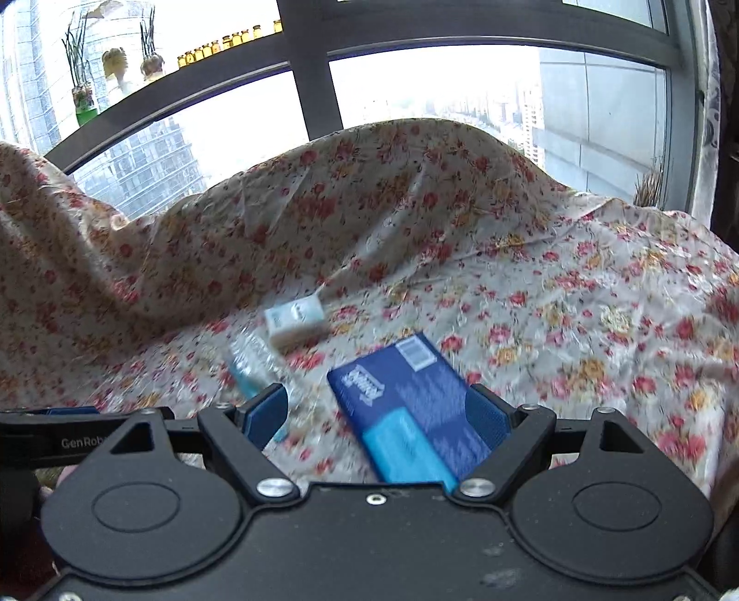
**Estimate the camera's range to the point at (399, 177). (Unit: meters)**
0.486

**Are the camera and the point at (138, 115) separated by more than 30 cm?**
Yes.

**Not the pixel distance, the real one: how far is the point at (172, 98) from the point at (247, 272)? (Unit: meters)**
0.429

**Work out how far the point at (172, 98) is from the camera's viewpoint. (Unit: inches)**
20.5

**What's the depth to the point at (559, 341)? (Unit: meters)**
0.335

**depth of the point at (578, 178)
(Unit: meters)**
1.168

